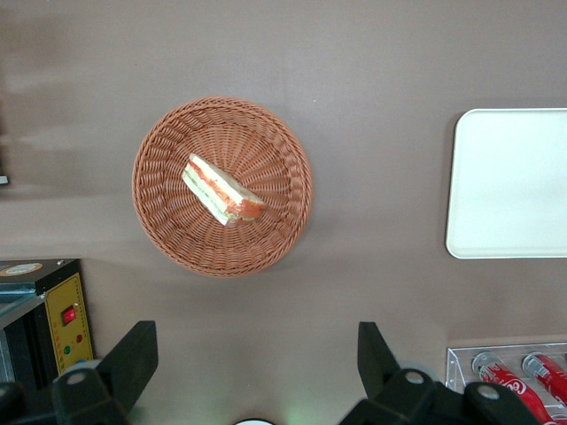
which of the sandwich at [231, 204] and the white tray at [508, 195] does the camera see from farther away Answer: The white tray
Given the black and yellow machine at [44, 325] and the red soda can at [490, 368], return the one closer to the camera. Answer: The black and yellow machine
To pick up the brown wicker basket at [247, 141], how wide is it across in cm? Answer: 29.1 centimeters
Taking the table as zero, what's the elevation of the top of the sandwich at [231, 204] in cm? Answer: 13.1 centimeters
